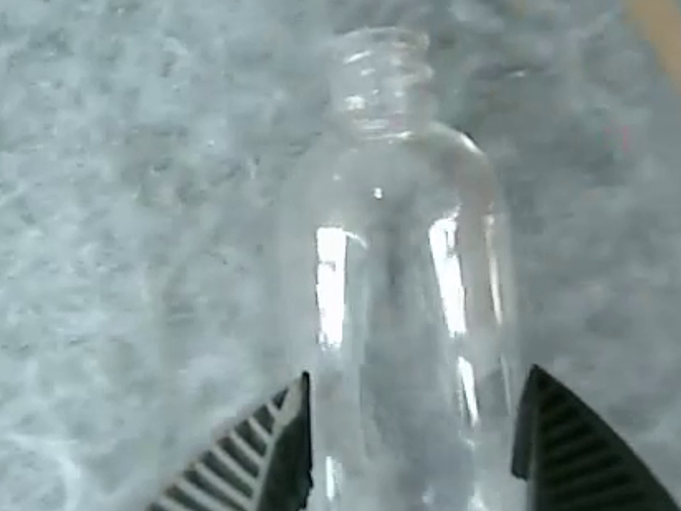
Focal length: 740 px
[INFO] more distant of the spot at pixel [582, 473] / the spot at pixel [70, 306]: spot at pixel [70, 306]
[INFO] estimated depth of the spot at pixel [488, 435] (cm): 14.2
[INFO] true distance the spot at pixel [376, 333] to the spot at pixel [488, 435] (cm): 3.0
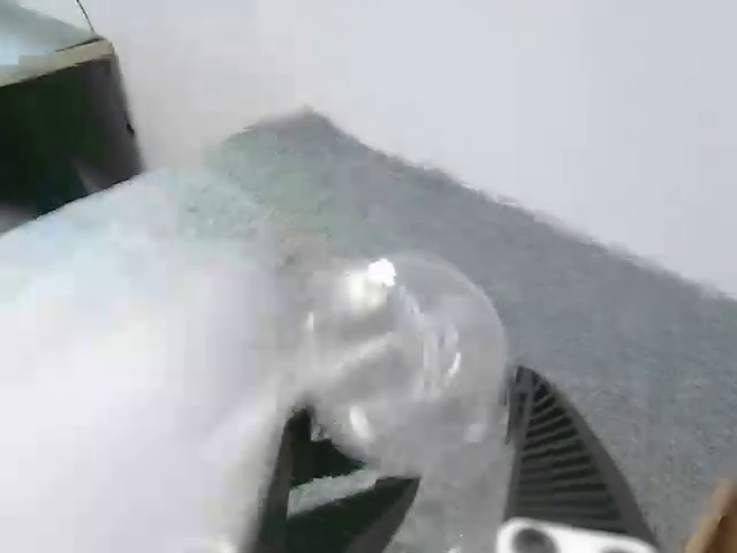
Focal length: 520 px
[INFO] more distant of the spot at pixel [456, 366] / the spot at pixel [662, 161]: spot at pixel [662, 161]
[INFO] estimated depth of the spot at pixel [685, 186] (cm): 41.9
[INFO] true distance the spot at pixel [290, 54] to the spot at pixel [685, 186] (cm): 48.9
